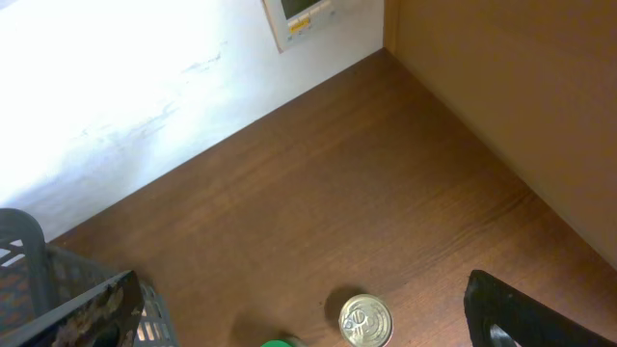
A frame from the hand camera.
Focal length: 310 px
Which horizontal and vertical shift centers the end effector on the can near column 364, row 319? Use a full sentence.
To aim the arm at the can near column 364, row 319, jog it 0.082 meters to the right and 0.303 meters down.
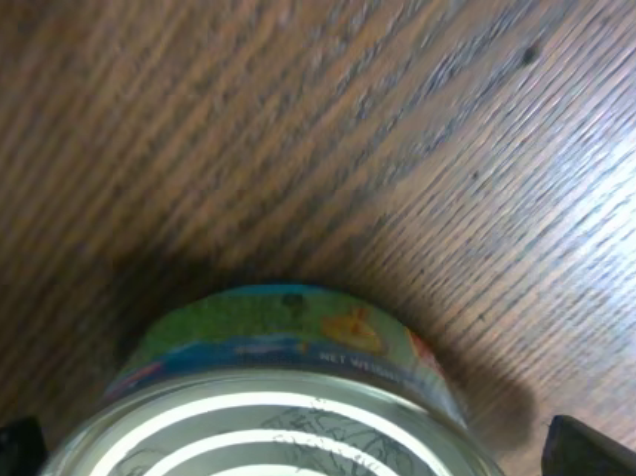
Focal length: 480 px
Which horizontal and vertical shift centers the end effector on the can? Use a full sentence.
To aim the arm at the can, jog it 0.002 meters to the left and 0.024 meters up.
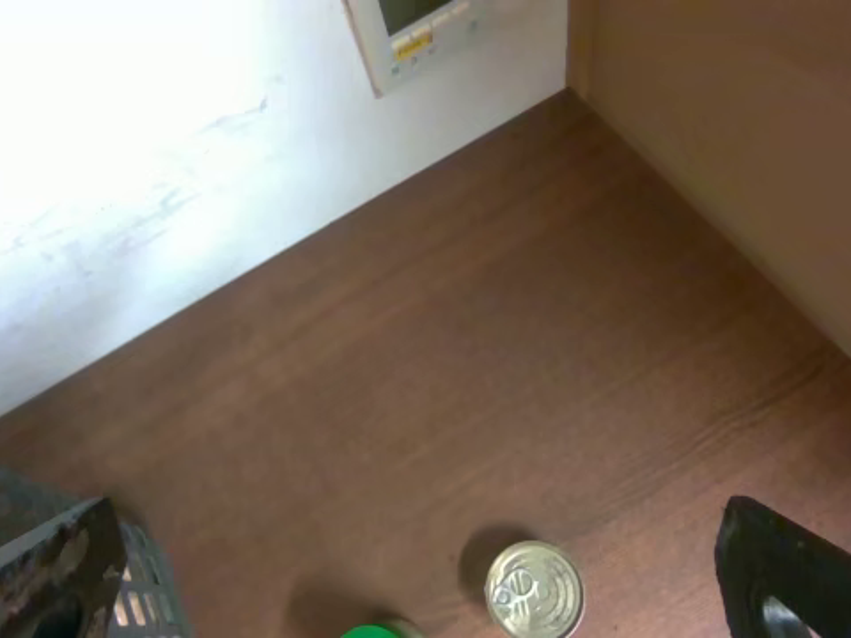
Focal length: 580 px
Which horizontal and vertical shift centers the end effector on the can near column 532, row 585? Use a full sentence.
To aim the arm at the can near column 532, row 585, jog it 0.083 meters to the right and 0.303 meters down.
